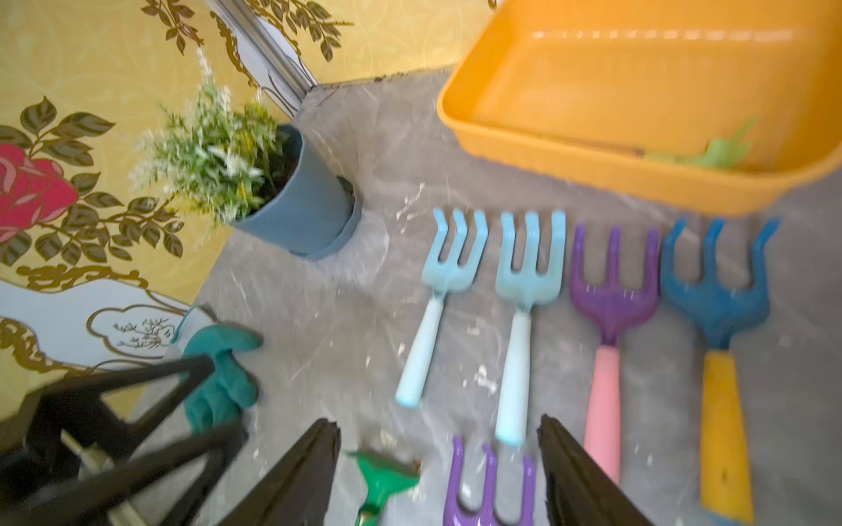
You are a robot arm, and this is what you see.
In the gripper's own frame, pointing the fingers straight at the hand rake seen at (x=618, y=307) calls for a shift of 6.4 inches right and 2.3 inches down.
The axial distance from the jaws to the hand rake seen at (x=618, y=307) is 6.0 inches.
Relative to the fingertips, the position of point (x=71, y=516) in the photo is lower.
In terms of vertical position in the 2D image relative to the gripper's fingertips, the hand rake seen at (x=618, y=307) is further up.
